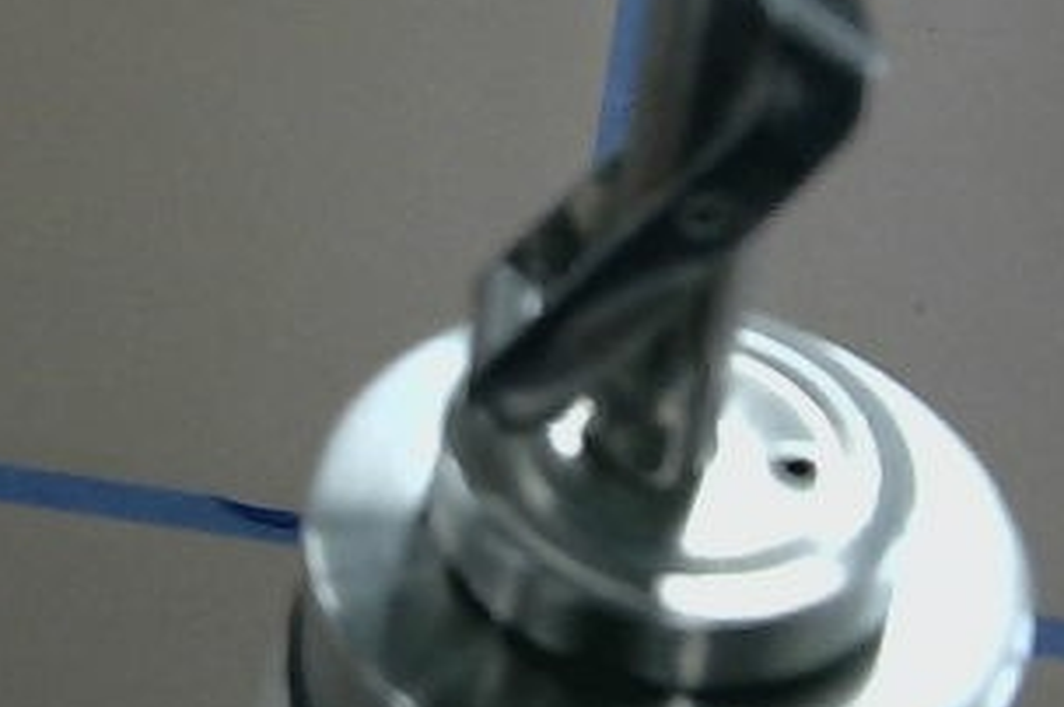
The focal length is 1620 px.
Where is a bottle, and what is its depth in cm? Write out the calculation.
Position in the image: (638, 701)
Endpoints: (314, 488), (1028, 613)
Span in the image = √((1028 - 314)² + (613 - 488)²) = 725 px
Actual span ≈ 5.2 cm
Distance from the camera = focal length × actual span / span in the image = 1620 × 5.2 / 725 = 11.6 cm
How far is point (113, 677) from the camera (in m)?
0.301
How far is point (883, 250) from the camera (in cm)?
41.7
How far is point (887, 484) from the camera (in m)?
0.114
